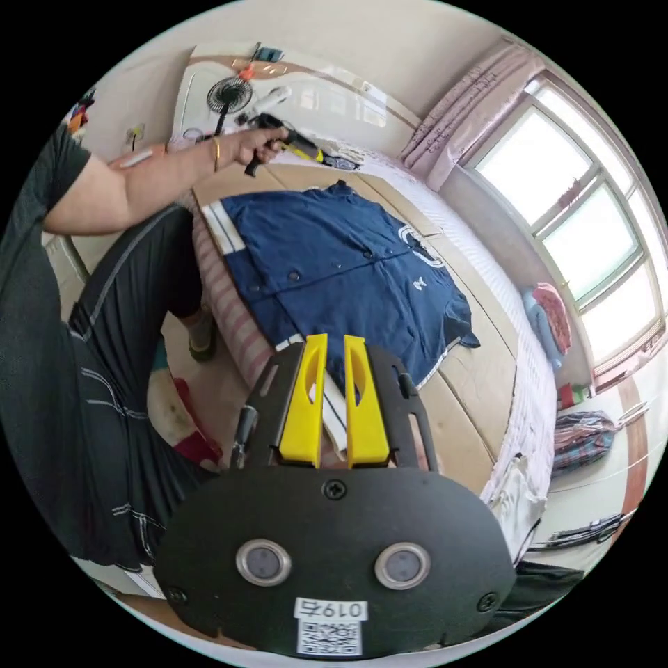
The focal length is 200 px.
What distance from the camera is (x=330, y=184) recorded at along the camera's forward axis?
1.035 metres

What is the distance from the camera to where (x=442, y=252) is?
1225mm

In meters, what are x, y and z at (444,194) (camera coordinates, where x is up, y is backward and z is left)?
(2.829, -2.819, -2.079)

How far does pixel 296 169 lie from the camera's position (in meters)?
0.977

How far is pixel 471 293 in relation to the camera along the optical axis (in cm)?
112.3

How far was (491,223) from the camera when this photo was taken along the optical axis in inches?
100.28

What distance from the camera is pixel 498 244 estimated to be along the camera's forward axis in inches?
103.67

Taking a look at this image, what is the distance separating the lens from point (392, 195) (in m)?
1.423

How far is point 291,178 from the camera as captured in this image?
891 millimetres

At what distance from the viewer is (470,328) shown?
2.715 ft

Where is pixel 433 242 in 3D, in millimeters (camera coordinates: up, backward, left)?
(737, -1256, -727)
